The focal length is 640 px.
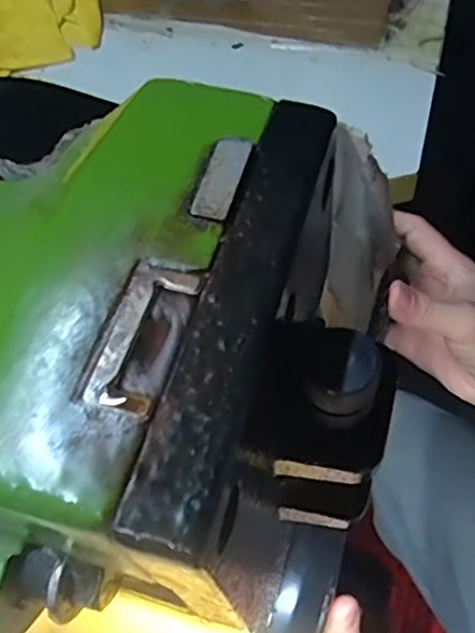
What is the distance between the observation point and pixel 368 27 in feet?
2.21

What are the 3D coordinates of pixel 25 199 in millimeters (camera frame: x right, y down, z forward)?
(-42, -23, 126)

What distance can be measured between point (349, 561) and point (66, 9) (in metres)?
0.95

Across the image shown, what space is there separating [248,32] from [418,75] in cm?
18.9

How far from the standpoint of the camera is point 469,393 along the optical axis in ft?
1.33

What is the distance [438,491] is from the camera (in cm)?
57.6

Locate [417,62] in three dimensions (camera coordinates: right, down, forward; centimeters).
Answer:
(18.1, -25.5, 62.9)

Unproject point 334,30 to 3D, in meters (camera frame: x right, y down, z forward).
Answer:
(0.105, -0.308, 0.674)

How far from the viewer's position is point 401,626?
103.0cm

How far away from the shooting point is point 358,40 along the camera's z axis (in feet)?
2.21

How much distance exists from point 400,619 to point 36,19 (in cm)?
100.6

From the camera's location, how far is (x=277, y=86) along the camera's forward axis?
0.67 meters

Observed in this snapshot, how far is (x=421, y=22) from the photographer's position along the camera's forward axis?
667mm

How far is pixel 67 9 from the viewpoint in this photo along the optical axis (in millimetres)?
728

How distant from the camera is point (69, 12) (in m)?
0.73
